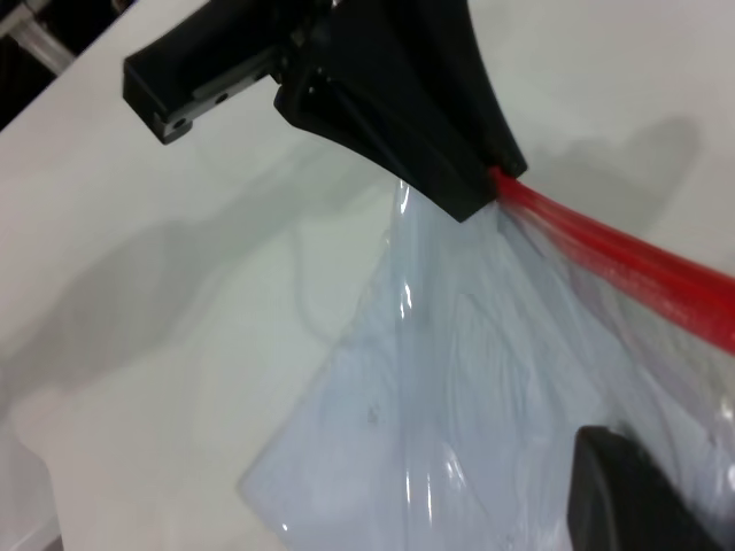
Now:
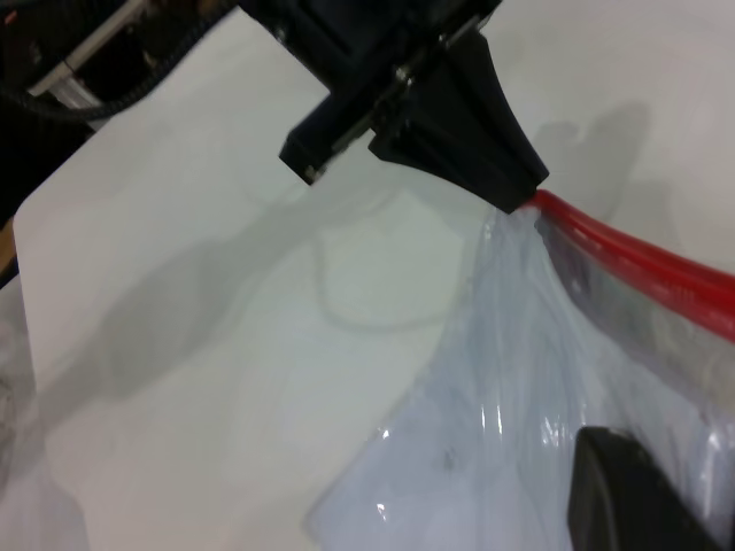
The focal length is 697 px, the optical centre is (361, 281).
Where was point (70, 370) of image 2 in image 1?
[36, 331]
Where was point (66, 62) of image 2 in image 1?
[26, 4]
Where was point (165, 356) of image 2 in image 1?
[135, 317]
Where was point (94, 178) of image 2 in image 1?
[56, 128]
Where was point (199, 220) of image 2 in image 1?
[167, 175]
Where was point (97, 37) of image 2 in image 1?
out of view
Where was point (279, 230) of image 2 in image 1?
[252, 185]
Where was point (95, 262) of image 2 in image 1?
[59, 218]
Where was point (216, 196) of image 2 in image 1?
[185, 149]
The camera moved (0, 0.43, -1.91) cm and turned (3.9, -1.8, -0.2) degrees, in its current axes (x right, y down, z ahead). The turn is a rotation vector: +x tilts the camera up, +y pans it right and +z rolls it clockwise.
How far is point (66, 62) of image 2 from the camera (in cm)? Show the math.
In image 1: (26, 4)
Lens distortion: small
With the camera's turn undone = (26, 4) rotated by (-3.9, 1.8, 0.2) degrees = (61, 60)
Disparity in x = 61 - 66 = -5 px, too small to triangulate
Depth ≈ 132.8 cm
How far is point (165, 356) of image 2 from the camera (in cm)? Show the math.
In image 1: (135, 317)
Lens distortion: small
With the camera's turn undone = (135, 317) rotated by (-3.9, 1.8, 0.2) degrees = (158, 363)
Disparity in x = 158 - 165 = -7 px, too small to triangulate
Depth ≈ 53.8 cm
